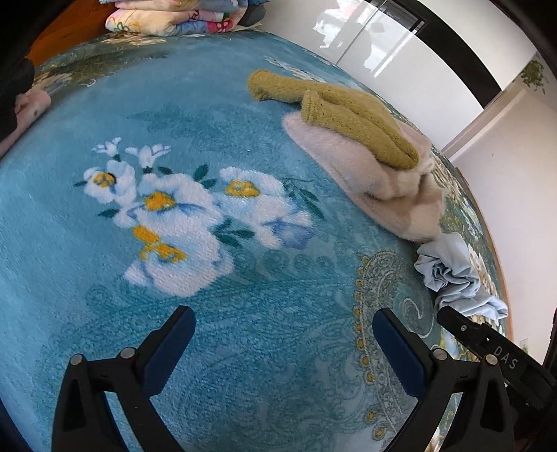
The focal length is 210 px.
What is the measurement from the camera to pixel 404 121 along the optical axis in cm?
79.0

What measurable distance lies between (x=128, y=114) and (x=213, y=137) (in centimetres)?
12.4

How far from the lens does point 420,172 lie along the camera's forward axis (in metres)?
0.278

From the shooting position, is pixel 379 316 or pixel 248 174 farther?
pixel 248 174

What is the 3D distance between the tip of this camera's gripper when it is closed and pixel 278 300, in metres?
0.026

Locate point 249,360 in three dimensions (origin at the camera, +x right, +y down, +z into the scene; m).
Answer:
(-0.022, 0.077, 0.126)

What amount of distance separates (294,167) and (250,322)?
7.04 inches

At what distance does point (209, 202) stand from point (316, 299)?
4.71 inches

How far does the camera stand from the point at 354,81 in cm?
76.3

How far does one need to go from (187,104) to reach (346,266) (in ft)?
0.931

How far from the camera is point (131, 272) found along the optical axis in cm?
12.0

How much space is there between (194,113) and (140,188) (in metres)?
0.138

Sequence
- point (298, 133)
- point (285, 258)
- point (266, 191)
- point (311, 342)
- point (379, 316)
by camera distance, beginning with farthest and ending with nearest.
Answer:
point (298, 133)
point (266, 191)
point (285, 258)
point (311, 342)
point (379, 316)

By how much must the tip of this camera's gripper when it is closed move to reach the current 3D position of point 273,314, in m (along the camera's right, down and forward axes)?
(-0.006, 0.017, 0.018)

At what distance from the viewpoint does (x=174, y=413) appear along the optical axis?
8.9 cm

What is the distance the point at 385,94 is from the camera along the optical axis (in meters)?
1.025

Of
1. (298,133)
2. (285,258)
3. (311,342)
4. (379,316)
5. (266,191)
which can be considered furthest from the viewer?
(298,133)

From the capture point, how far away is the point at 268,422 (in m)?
0.107

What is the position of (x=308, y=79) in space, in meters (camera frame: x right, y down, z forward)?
(0.076, -0.457, 0.463)

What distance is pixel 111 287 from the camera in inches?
4.29

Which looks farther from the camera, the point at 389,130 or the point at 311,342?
the point at 389,130

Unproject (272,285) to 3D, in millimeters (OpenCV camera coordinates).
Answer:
(-7, 31, 159)

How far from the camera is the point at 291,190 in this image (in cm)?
21.6

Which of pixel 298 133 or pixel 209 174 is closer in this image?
pixel 209 174

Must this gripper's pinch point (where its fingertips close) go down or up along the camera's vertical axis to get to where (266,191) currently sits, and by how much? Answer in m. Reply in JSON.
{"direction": "up", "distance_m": 0.086}

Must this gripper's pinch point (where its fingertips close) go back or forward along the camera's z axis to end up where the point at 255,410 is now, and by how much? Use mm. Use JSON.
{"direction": "back", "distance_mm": 21}

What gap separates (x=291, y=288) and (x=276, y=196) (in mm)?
90
